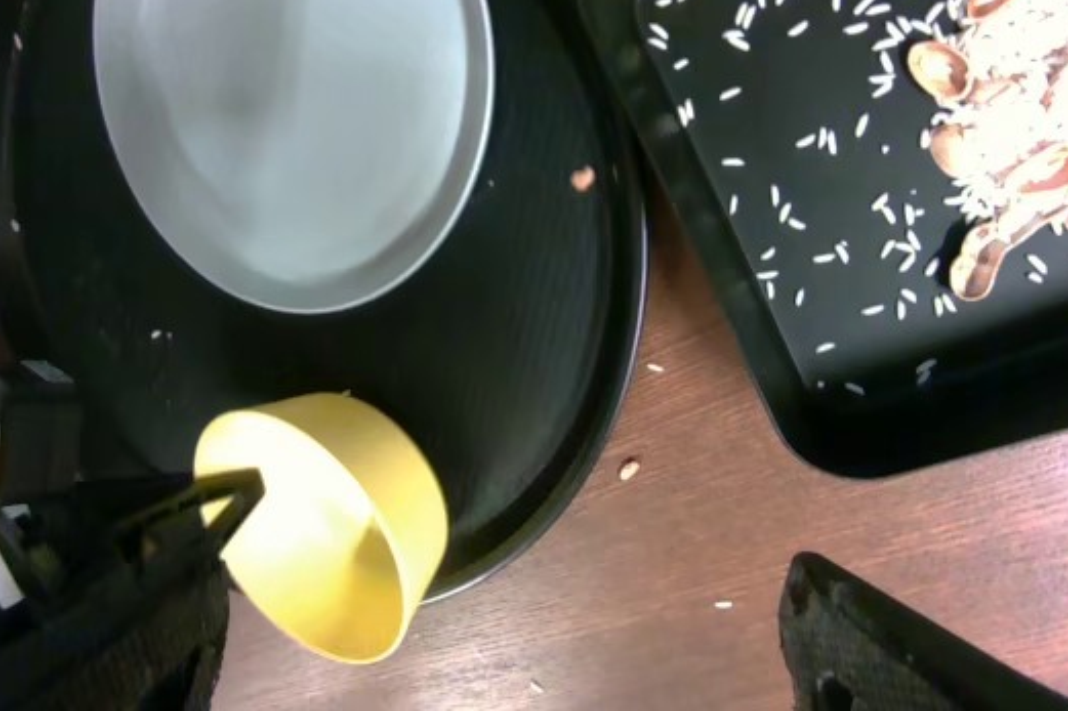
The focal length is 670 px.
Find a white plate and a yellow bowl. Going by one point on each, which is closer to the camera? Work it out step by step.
White plate: at (294, 85), depth ≈ 28.2 cm
Yellow bowl: at (335, 548), depth ≈ 33.7 cm
Compare the depths: 28.2 < 33.7
Closer to the camera: white plate
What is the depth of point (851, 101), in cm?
21.0
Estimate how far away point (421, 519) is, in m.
0.27
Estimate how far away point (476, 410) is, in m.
0.29
